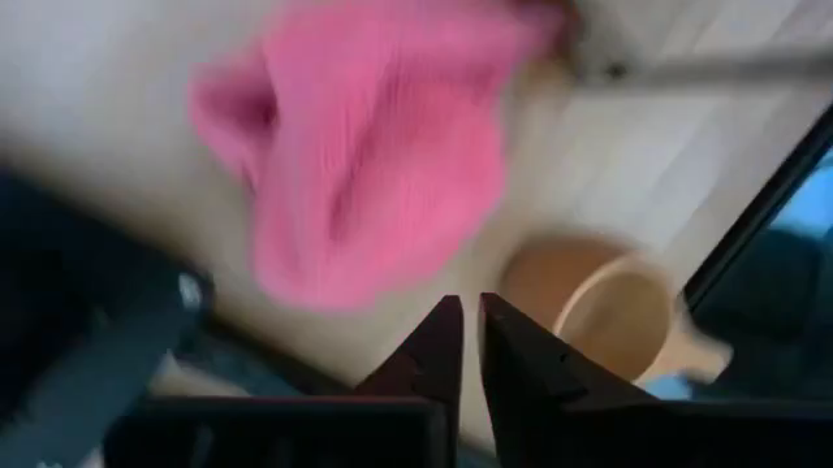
(1) My fingers vs the tan wooden long-handled cup at <562, 291>: how far apart, left to right?
a: 6.8 centimetres left b: 6.8 centimetres right
Solution: b
(2) how far do I still have to push forward to be even with the tan wooden long-handled cup at <562, 291>
a: 11.2 centimetres b: 6.6 centimetres
Solution: a
